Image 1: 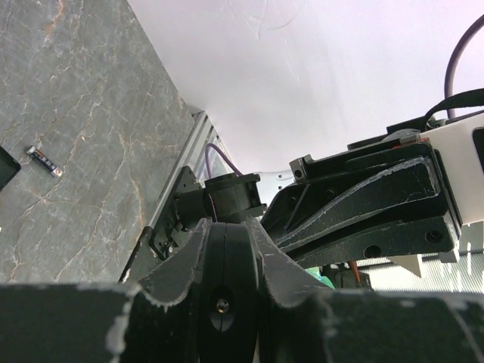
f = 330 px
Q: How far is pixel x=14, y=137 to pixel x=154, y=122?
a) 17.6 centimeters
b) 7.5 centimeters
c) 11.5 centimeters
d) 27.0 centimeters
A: d
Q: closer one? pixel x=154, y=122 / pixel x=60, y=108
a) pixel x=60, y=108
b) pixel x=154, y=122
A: a
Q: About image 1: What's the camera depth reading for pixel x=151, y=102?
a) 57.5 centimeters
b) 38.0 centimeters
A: a
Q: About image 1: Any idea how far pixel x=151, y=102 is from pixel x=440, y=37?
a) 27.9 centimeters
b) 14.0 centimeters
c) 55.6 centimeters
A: c
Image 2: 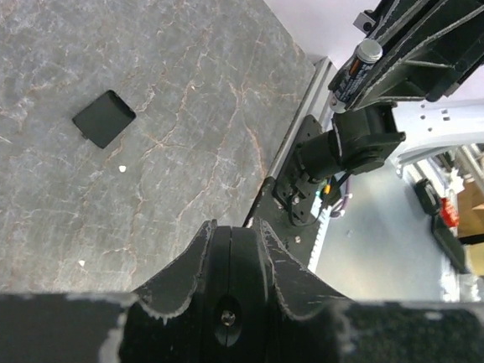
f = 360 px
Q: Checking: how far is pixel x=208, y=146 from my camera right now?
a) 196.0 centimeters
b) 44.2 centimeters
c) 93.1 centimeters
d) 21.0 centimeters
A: b
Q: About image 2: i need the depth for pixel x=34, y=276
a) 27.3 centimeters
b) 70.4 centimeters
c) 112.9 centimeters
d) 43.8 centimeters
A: a
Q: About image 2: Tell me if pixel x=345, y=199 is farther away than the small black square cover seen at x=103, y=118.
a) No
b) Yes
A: b
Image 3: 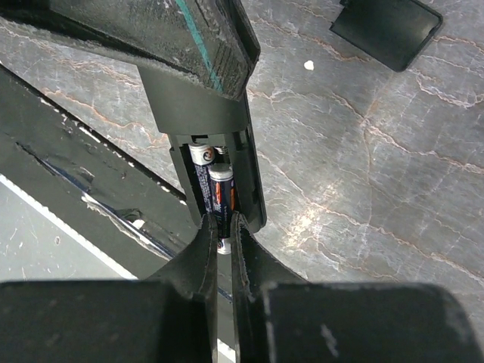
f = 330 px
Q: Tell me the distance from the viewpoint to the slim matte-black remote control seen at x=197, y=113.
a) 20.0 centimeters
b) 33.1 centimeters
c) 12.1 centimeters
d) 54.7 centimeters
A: c
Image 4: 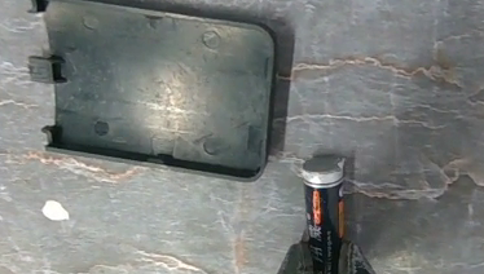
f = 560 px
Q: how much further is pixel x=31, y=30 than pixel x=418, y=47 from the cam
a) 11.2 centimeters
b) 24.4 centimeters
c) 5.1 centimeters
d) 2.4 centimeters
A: d
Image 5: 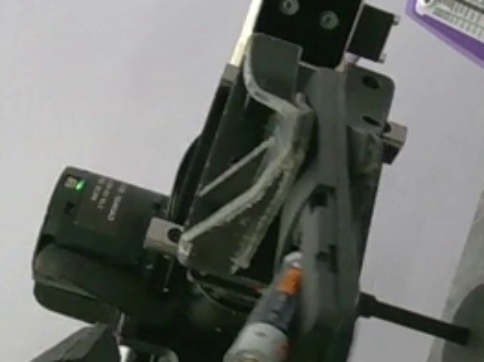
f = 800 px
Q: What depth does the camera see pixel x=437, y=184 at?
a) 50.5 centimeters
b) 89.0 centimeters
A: b
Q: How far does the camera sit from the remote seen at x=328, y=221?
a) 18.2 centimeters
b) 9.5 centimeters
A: a
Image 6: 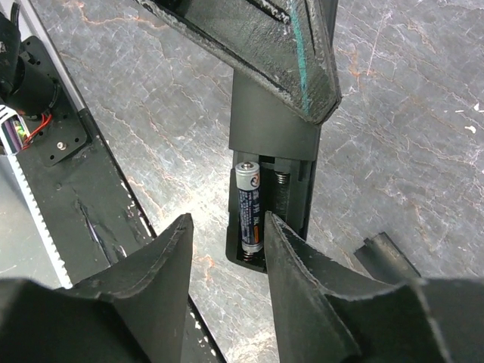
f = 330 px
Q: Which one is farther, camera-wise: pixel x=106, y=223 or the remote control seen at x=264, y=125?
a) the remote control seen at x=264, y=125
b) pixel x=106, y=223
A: b
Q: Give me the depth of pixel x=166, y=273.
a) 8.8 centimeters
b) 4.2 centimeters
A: a
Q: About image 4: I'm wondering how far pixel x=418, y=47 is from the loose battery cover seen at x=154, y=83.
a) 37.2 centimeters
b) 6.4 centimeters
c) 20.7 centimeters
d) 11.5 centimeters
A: b
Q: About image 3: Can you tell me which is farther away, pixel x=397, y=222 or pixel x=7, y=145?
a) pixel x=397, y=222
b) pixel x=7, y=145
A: b
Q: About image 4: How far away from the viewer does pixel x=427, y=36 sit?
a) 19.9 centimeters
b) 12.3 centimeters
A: b
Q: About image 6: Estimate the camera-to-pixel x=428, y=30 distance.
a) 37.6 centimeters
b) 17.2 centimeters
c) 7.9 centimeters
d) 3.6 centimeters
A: a
